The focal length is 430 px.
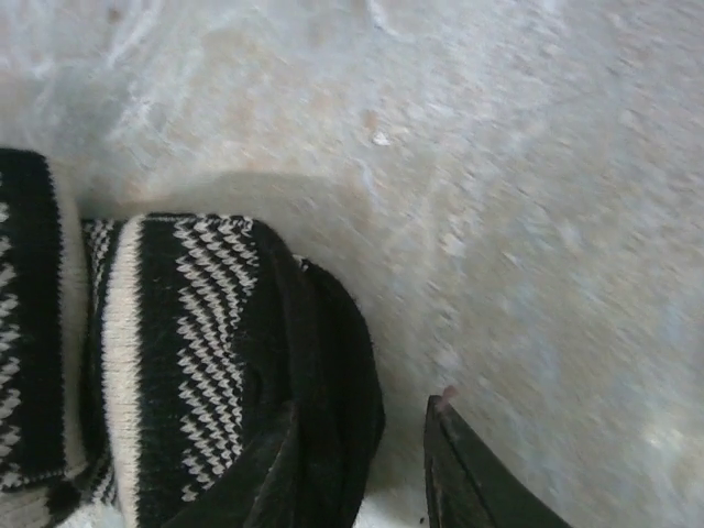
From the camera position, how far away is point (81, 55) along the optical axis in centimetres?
13.0

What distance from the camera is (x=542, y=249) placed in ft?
0.29

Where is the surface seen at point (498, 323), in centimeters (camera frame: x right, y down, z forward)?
(3.1, 1.3, 9.2)

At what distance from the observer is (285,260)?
3.80 inches

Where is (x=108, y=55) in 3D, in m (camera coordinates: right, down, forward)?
(-0.074, -0.062, 0.126)

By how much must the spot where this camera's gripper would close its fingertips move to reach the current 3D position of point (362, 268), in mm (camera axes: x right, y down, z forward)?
(-1, -34, 7)

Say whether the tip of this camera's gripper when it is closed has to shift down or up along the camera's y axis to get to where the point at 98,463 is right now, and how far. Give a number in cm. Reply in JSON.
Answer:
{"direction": "down", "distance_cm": 1.9}

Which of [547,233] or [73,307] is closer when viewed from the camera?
[547,233]

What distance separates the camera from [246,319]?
96 mm

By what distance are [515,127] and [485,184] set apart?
0.044 ft

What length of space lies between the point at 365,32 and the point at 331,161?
0.102ft

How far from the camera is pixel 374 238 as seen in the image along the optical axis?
101 millimetres

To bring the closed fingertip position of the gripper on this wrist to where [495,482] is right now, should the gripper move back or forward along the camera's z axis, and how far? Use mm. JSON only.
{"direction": "back", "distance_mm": 35}

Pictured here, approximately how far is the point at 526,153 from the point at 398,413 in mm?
64

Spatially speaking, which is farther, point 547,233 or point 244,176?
point 244,176

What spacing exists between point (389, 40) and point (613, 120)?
5.1cm

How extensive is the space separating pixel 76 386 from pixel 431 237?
0.326ft

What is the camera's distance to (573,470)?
0.09 m

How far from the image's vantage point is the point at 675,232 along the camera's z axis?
8.2 centimetres

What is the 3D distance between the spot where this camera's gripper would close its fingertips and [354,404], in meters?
0.004

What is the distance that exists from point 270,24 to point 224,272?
0.06 meters

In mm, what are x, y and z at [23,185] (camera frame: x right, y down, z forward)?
(-85, -20, 108)

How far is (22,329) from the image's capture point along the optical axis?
103 mm

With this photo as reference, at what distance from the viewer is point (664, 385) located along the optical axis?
8.3 cm
